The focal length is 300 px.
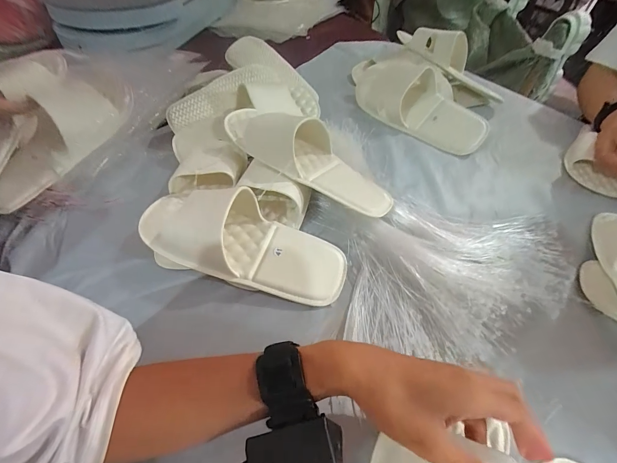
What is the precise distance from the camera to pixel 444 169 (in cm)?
51.7

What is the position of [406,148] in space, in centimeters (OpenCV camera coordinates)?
(17.8, -15.1, 54.8)

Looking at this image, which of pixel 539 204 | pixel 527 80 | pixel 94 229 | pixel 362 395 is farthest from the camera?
pixel 527 80

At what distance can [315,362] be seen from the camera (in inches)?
9.11

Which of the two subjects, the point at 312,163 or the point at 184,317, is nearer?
the point at 184,317

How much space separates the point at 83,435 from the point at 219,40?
96.6cm

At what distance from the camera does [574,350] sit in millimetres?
334

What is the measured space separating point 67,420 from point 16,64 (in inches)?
20.27

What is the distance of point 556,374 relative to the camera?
32.0 cm

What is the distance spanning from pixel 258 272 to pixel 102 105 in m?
0.375

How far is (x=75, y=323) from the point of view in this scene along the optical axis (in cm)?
25.3

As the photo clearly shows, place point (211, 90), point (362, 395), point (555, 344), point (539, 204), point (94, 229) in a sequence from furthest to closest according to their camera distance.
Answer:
point (211, 90) > point (539, 204) > point (94, 229) > point (555, 344) > point (362, 395)

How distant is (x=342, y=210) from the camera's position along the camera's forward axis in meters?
0.435

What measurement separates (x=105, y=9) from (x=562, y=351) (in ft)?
3.240

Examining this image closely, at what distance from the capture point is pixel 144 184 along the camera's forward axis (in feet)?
1.551

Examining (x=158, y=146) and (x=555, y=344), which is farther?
(x=158, y=146)

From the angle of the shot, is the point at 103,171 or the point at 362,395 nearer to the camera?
the point at 362,395

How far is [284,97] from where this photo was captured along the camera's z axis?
0.577 m

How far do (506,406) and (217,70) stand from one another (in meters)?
0.706

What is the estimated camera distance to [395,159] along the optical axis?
1.725 ft

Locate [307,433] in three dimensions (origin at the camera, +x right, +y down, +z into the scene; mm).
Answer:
(-1, 153, 229)

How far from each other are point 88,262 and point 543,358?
0.563 meters

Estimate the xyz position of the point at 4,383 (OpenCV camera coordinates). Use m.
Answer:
(-0.196, 0.098, 0.194)
